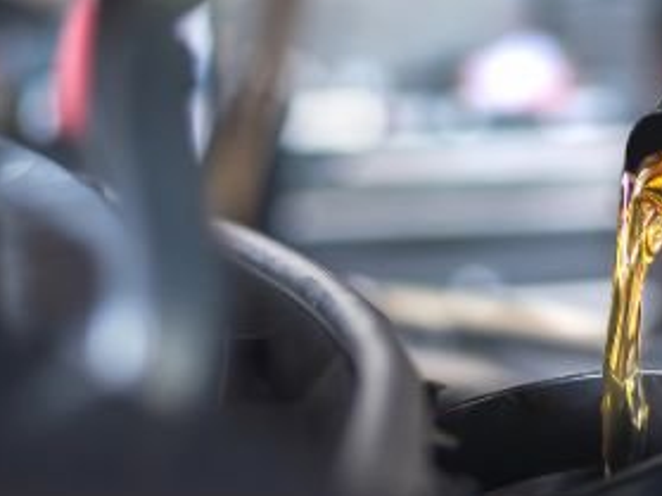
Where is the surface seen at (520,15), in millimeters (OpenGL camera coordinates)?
(610, 748, -5742)

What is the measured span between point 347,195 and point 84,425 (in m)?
4.54

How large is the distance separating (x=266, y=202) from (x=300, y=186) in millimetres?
1144

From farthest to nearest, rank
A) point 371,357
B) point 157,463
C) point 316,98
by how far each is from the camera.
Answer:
point 316,98, point 371,357, point 157,463

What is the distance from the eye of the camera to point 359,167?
509 cm

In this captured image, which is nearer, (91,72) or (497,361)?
(91,72)

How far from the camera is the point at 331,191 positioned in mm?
5058

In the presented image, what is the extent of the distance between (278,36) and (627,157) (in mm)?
1718

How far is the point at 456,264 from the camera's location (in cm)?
521

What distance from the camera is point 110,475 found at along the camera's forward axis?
508 millimetres

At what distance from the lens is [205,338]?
573mm

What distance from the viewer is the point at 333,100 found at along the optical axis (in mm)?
5255

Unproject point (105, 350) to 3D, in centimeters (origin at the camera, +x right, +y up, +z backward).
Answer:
(-7, -3, -56)

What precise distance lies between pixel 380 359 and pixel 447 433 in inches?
4.7

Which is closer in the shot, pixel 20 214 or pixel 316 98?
pixel 20 214

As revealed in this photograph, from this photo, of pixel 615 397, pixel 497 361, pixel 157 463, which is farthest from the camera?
pixel 497 361

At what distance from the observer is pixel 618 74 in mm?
5809

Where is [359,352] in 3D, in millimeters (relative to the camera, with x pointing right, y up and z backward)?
(10, -37, -639)

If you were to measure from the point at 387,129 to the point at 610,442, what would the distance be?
4.56 meters

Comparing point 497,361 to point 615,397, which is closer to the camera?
point 615,397

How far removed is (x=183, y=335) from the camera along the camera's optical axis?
1.86ft

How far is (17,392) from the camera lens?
0.54m

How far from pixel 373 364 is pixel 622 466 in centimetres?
18
